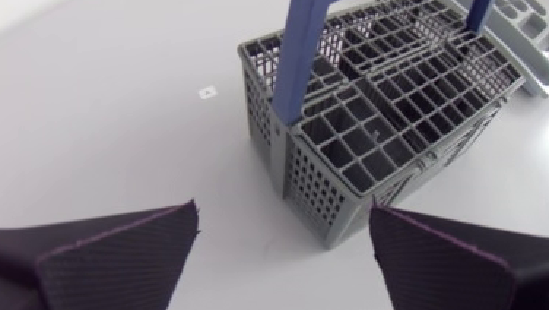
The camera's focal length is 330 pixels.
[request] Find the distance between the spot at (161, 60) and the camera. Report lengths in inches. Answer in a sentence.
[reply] The depth is 15.8 inches.
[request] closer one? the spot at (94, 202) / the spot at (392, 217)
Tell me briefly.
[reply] Looks like the spot at (392, 217).
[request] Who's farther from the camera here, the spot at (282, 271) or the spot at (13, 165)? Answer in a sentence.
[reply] The spot at (13, 165) is more distant.
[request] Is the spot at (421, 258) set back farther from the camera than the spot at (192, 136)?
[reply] no
